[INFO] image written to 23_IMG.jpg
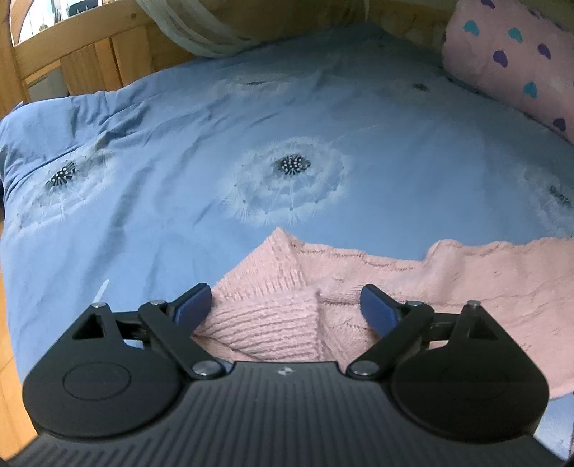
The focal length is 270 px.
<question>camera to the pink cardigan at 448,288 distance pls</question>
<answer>about 0.152 m</answer>
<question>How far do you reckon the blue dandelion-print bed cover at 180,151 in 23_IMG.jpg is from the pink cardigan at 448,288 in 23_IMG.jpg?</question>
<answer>about 0.311 m</answer>
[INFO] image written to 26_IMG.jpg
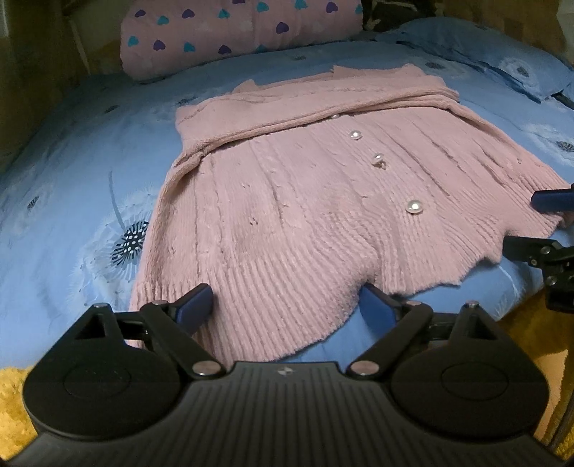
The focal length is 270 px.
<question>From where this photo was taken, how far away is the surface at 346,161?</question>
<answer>about 0.245 m</answer>
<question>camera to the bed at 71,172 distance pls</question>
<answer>about 0.384 m</answer>
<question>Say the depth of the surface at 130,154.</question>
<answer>about 0.371 m</answer>
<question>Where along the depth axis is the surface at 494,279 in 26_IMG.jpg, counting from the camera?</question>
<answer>about 0.138 m</answer>
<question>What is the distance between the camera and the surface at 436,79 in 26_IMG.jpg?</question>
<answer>about 0.359 m</answer>
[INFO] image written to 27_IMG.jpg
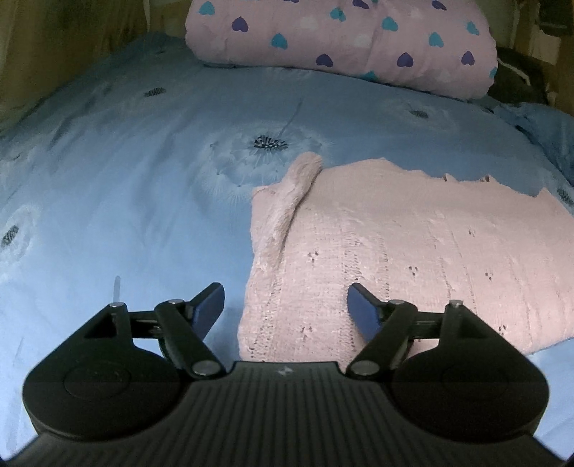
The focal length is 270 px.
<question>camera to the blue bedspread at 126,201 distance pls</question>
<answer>about 0.261 m</answer>
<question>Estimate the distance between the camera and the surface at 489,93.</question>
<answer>about 0.735 m</answer>
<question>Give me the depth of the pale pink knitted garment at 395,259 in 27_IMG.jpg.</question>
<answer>about 0.183 m</answer>
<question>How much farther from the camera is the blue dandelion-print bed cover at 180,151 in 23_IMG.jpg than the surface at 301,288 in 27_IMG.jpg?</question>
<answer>0.135 m</answer>
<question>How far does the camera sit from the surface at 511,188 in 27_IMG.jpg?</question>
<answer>about 0.307 m</answer>
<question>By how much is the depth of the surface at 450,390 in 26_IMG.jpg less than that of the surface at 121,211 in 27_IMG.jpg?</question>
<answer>0.206 m</answer>
